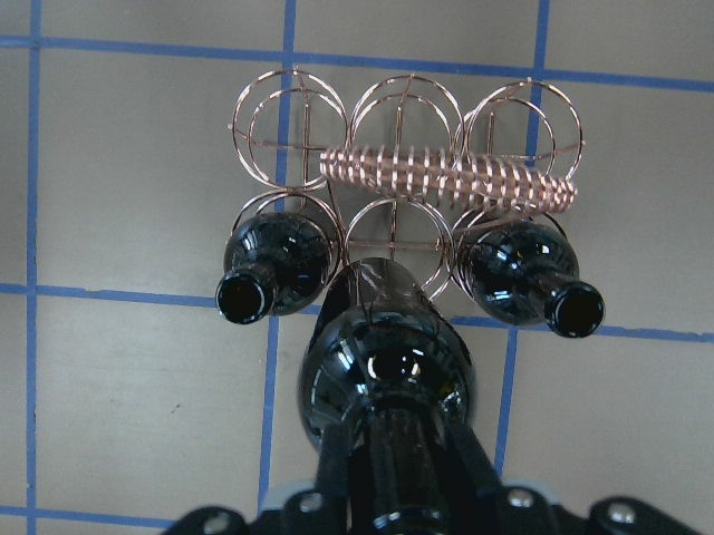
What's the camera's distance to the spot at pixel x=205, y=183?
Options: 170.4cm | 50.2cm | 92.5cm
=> 50.2cm
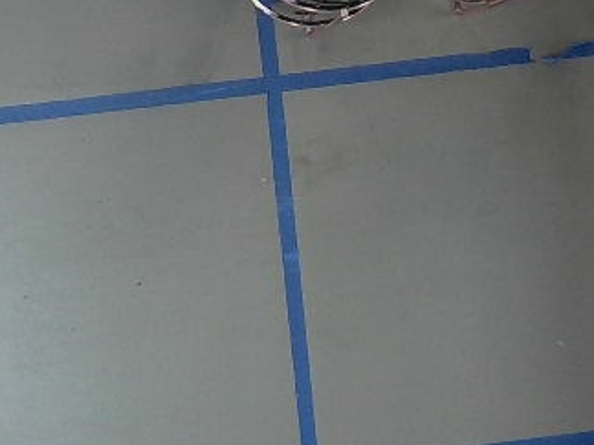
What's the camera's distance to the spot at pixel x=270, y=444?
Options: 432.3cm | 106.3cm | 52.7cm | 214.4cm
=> 52.7cm
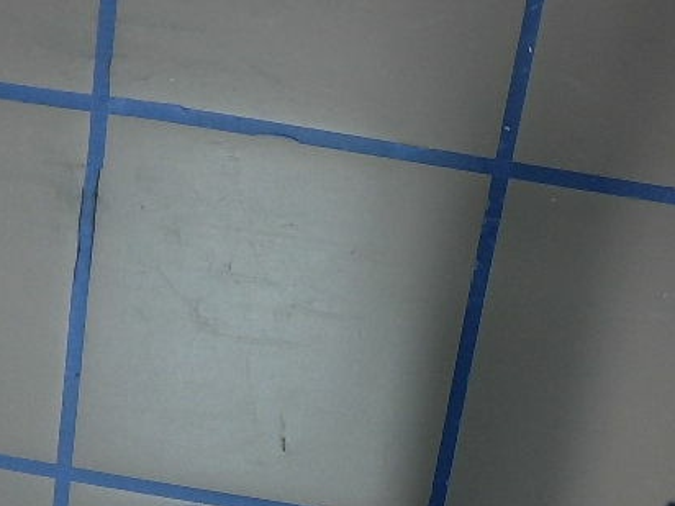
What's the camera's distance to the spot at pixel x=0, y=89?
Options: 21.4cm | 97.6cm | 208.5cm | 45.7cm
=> 45.7cm
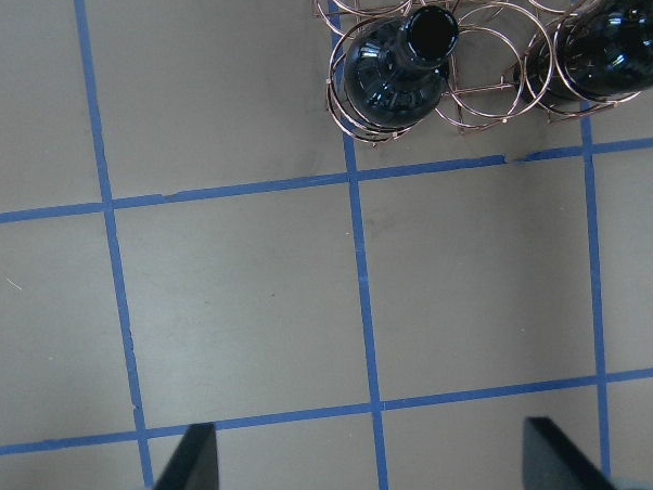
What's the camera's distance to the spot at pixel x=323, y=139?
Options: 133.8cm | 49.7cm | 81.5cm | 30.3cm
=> 49.7cm
